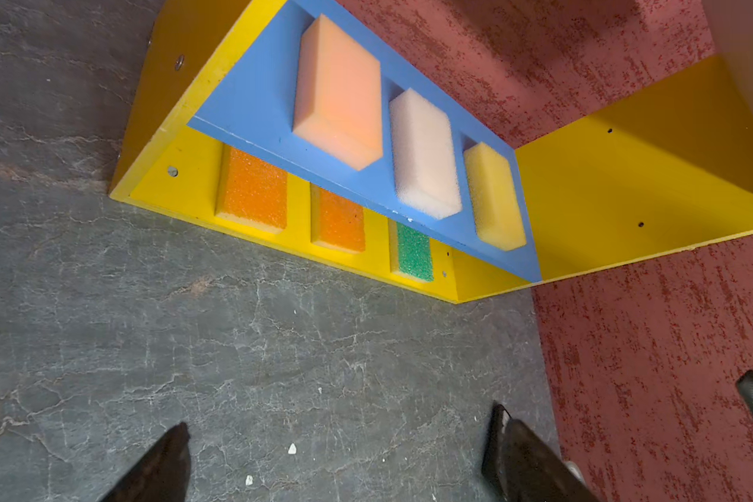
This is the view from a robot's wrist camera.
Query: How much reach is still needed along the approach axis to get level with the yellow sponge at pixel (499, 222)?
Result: 335 mm
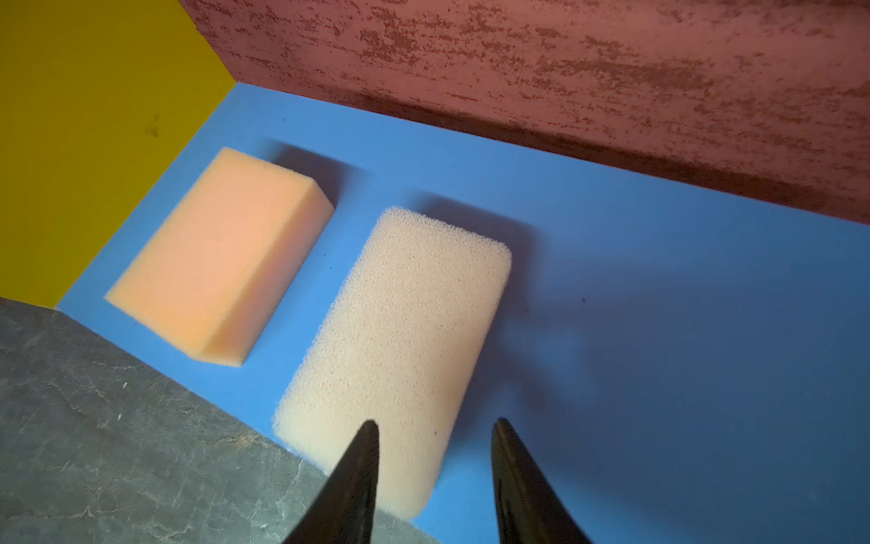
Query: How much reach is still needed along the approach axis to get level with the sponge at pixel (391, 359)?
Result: 38 mm
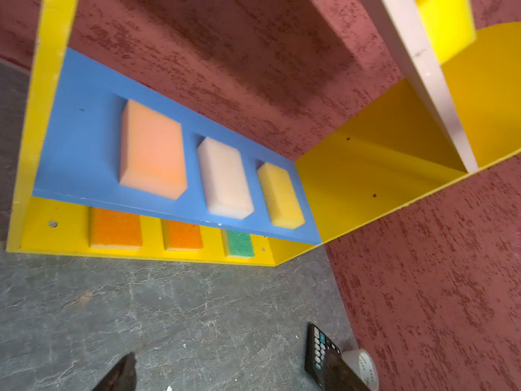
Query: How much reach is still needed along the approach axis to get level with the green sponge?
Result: 401 mm
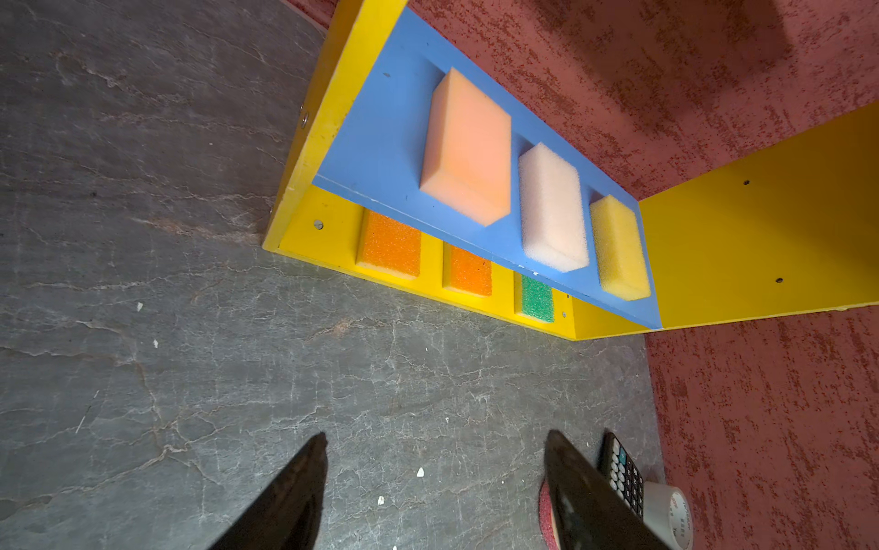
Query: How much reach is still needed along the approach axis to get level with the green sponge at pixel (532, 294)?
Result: 345 mm
